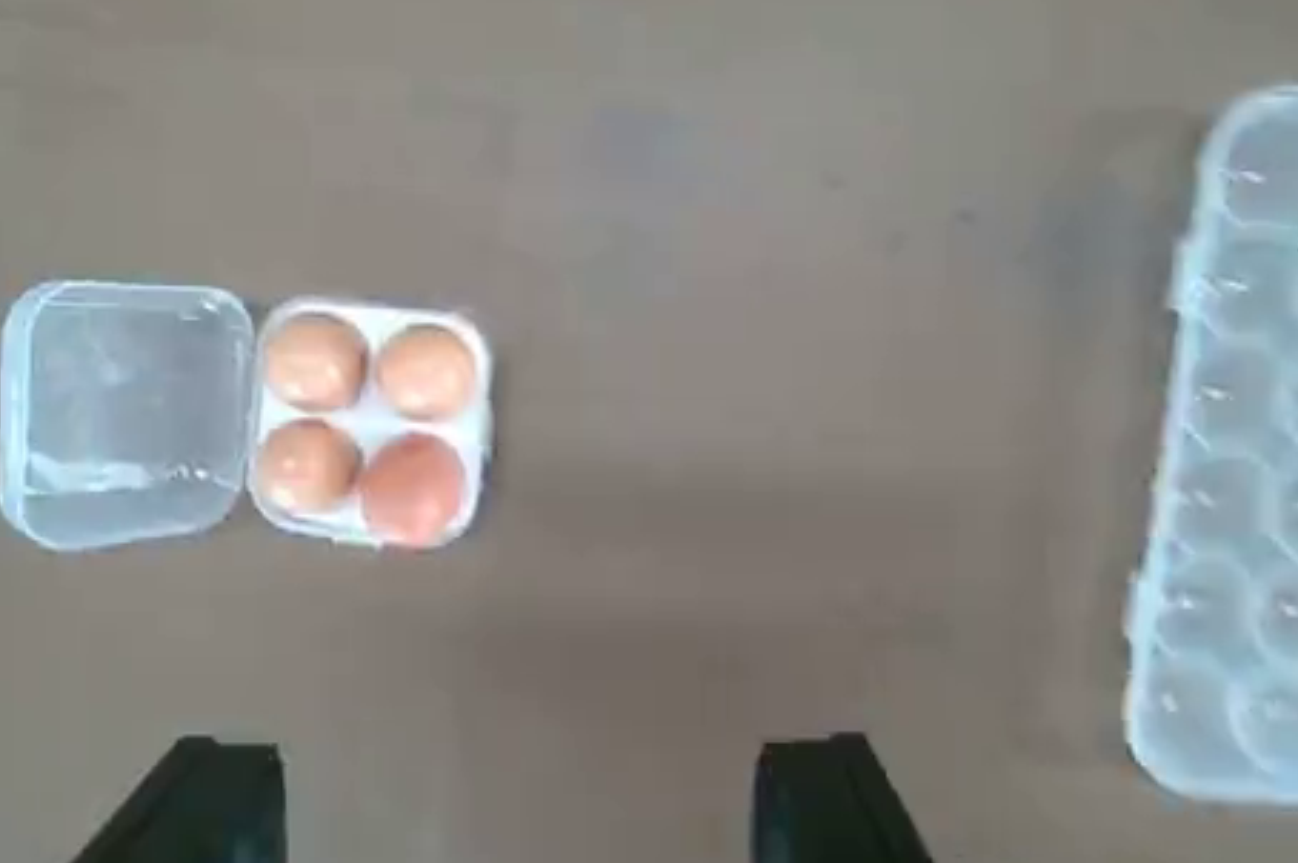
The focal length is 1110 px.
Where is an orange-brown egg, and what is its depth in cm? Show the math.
Location: (427, 364)
Edges: (378, 372), (476, 372)
Size in the image = 476 - 378 = 98 px
Actual size ≈ 4.1 cm
Depth = focal length * actual size / size in the image = 1110 * 4.1 / 98 = 46.4 cm
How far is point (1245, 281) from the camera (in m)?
0.475
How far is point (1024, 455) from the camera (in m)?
0.505
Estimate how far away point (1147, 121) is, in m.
0.487
